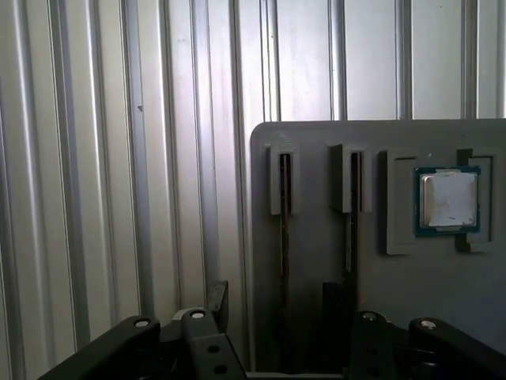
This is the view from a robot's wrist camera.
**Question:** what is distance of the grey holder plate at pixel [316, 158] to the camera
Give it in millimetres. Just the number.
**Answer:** 176

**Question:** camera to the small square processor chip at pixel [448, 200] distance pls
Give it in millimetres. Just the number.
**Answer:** 169

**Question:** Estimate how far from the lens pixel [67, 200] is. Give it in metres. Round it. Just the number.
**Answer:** 0.18

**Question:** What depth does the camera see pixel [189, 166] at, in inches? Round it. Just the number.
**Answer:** 7

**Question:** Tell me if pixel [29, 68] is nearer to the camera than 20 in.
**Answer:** yes

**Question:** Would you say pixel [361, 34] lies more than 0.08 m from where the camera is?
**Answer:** yes

